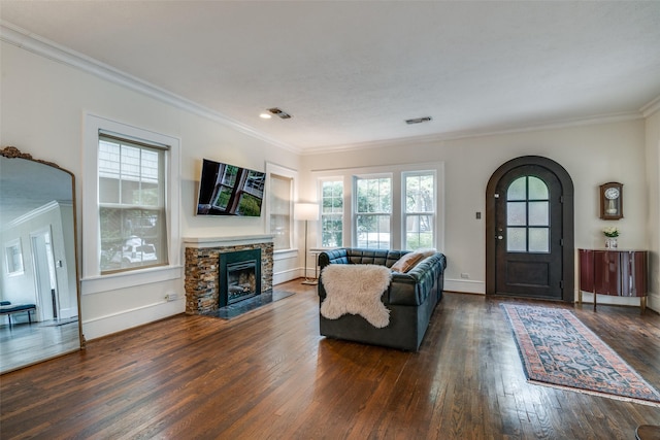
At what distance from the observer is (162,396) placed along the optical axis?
2.20 meters

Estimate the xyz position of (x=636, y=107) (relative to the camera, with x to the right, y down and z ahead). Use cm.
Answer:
(410, -150, 429)

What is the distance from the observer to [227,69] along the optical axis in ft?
10.6

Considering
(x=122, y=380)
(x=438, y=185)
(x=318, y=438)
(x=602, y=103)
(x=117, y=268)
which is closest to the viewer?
(x=318, y=438)

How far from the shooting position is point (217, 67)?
320cm

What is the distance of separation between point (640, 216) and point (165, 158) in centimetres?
645

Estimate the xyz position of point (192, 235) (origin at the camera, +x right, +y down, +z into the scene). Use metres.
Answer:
(-1.84, 0.21, 4.28)

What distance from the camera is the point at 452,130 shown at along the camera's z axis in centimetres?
529

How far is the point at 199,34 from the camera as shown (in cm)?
263

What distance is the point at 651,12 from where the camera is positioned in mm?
2326

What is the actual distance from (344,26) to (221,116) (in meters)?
2.73

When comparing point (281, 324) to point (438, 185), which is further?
point (438, 185)

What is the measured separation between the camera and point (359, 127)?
17.0ft

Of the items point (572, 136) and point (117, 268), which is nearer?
point (117, 268)

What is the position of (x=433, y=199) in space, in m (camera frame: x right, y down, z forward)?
(1.85, -0.37, 5.73)

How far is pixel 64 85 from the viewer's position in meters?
2.98

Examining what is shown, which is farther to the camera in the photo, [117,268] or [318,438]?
[117,268]

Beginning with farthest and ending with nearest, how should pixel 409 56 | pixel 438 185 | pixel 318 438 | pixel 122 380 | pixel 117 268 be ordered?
pixel 438 185 → pixel 117 268 → pixel 409 56 → pixel 122 380 → pixel 318 438

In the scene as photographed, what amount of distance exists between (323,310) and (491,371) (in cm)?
155

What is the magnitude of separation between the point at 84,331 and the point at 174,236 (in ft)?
4.41

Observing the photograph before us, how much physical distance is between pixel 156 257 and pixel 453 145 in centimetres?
486

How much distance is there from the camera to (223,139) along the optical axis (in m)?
4.78

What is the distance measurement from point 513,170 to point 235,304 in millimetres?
4730
